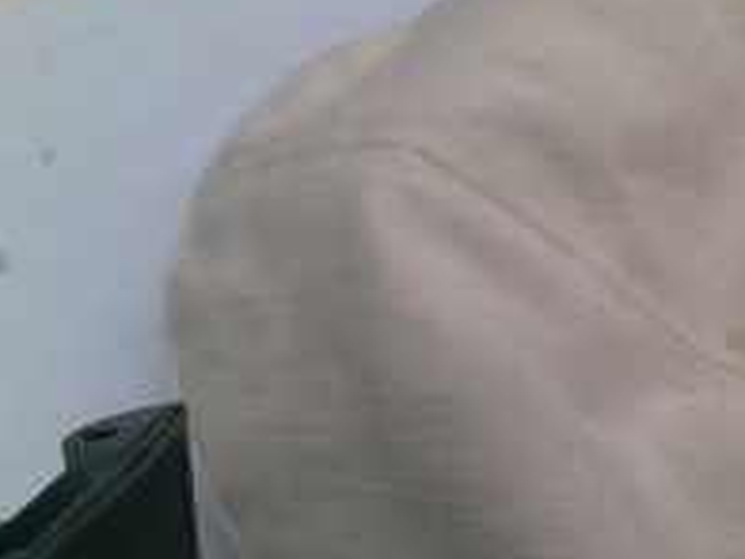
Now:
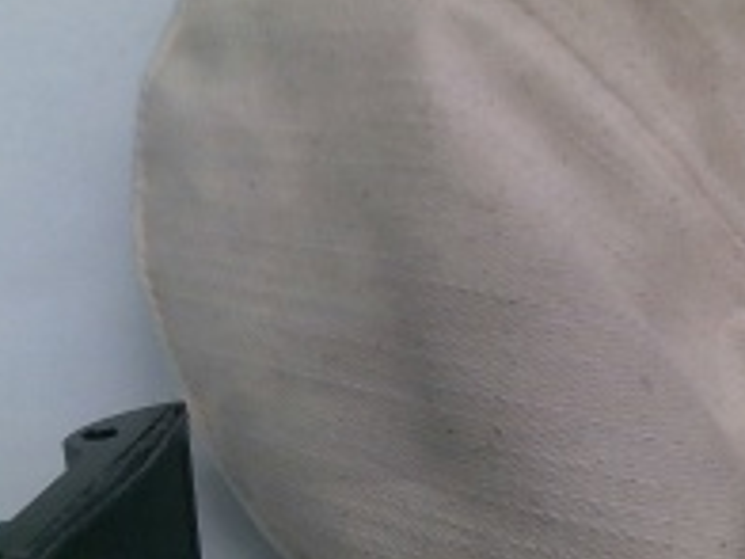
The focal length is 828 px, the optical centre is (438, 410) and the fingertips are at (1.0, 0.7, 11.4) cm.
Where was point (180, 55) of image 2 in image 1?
[193, 247]
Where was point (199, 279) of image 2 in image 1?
[227, 422]
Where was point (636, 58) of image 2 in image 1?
[552, 200]
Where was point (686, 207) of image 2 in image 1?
[612, 313]
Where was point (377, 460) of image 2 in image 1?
[383, 544]
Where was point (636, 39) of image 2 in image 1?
[551, 186]
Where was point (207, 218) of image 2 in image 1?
[226, 372]
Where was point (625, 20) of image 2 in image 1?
[538, 172]
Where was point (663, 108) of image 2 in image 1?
[583, 237]
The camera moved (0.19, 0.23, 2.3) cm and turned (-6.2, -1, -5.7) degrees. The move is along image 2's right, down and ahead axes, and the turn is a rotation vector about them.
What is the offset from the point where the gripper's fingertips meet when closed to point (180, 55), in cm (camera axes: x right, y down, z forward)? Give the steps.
Same point in image 1: (193, 247)
Lens distortion: small
Without the rotation = (193, 247) rotated by (6.2, 1, 5.7) degrees = (224, 129)
Disparity in y = 129 − 55 = 74 px
Pixels from centre = 129 − 410 = -281 px
Depth = (focal length × move down − pixels from centre × move ahead) / disparity = (828 × 0.23 − (-281) × 2.3) / 74 = (190.44 − (-646.3)) / 74 = 836.74 / 74 = 11.3 cm
Right of the camera = (x − centre x) × depth / focal length = (180 − 438) × 11.3 / 828 = -3.5 cm
Down from the camera = (y − centre y) × depth / focal length = (55 − 410) × 11.3 / 828 = -4.8 cm
Offset = (right, down, depth) − fingertips = (-3.5, -4.8, 11.3) − (1.0, 0.7, 11.4) = (-4.5, -5.5, -0.1) cm
Between the fingers? no
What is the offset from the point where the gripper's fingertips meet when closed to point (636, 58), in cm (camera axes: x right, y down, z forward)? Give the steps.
Same point in image 1: (552, 200)
Lens distortion: small
Without the rotation = (552, 200) rotated by (6.2, 1, 5.7) degrees = (596, 115)
Disparity in y = 115 − 58 = 57 px
Pixels from centre = 115 − 410 = -295 px
Depth = (focal length × move down − pixels from centre × move ahead) / disparity = (828 × 0.23 − (-295) × 2.3) / 57 = (190.44 − (-678.5)) / 57 = 868.94 / 57 = 15.2 cm
Right of the camera = (x − centre x) × depth / focal length = (636 − 438) × 15.2 / 828 = 3.6 cm
Down from the camera = (y − centre y) × depth / focal length = (58 − 410) × 15.2 / 828 = -6.5 cm
Offset = (right, down, depth) − fingertips = (3.6, -6.5, 15.2) − (1.0, 0.7, 11.4) = (2.6, -7.2, 3.8) cm
Between the fingers? no
